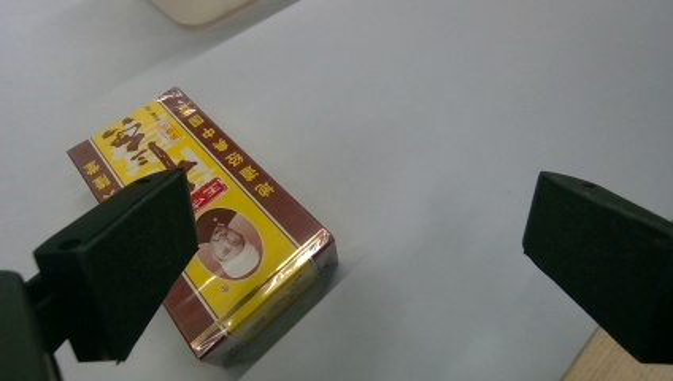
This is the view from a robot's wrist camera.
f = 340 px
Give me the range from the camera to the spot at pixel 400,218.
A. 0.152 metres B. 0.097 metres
A
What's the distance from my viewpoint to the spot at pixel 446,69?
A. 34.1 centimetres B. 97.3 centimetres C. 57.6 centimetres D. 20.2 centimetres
D
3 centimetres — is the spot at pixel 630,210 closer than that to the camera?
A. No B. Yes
A
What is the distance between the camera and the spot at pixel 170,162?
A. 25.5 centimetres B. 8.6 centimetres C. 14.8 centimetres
C
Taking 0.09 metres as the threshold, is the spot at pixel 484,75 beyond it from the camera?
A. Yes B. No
A
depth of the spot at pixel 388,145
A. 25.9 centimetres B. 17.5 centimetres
B
